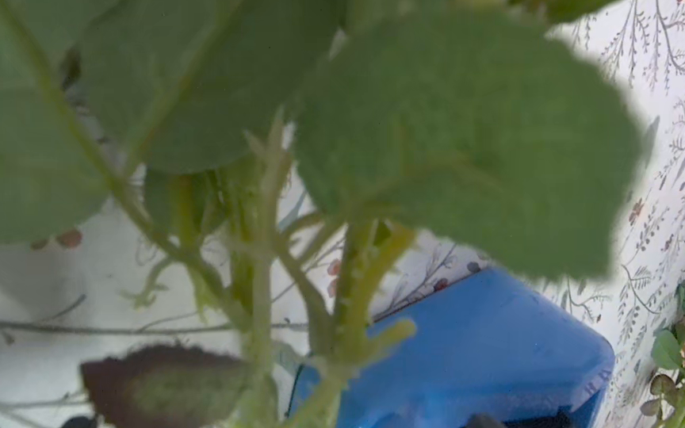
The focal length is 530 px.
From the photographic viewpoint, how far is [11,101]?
2.51 inches

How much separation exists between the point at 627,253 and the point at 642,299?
9.1cm

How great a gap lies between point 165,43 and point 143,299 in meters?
0.058

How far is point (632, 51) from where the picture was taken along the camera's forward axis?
22.9 centimetres

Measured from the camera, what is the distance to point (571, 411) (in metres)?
0.200

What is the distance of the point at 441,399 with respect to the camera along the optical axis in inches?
6.77

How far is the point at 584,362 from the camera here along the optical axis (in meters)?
0.202

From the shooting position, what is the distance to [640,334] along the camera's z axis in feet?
1.446

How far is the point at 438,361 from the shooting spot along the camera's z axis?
18.1 centimetres

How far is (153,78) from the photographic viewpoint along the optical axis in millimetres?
66

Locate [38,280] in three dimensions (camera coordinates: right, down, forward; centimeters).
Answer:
(-5.4, 1.1, 9.2)

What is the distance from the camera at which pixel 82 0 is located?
0.195ft

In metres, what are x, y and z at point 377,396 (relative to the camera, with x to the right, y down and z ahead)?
(0.009, 0.049, 0.166)

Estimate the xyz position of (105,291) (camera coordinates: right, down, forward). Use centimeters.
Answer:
(-4.6, 1.4, 10.1)
